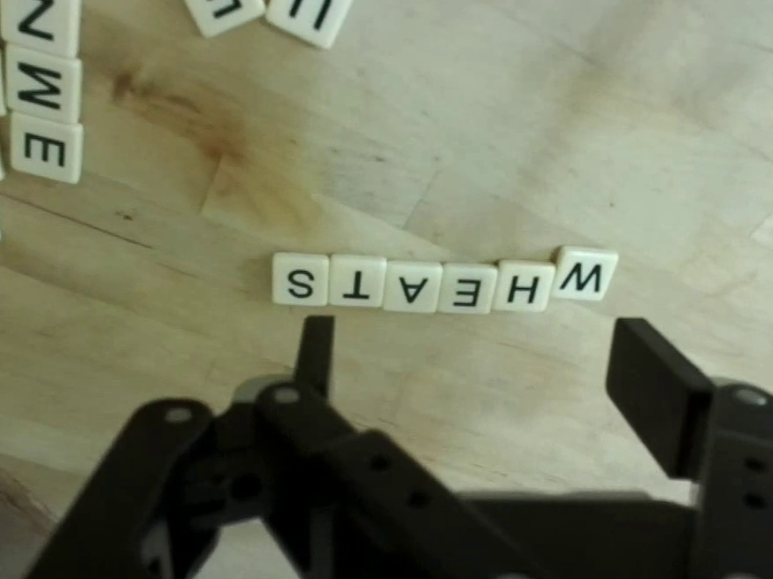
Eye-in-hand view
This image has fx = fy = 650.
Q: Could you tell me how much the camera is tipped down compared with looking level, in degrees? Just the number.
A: 55
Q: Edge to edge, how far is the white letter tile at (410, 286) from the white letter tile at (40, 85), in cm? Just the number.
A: 10.3
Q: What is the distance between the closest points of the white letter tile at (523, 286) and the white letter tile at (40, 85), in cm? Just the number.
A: 13.7
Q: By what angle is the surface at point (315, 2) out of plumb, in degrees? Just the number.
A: 83
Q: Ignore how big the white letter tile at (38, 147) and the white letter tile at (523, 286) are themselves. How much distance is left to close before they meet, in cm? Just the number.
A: 13.4
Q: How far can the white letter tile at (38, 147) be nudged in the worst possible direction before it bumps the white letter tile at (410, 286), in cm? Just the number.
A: 9.9
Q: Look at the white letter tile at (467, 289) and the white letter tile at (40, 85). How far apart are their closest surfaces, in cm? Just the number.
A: 12.0
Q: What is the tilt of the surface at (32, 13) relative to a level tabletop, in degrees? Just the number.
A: 1
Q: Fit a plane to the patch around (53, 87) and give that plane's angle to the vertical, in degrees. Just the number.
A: 89
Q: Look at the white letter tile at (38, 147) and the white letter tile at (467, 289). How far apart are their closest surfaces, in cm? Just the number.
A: 11.7
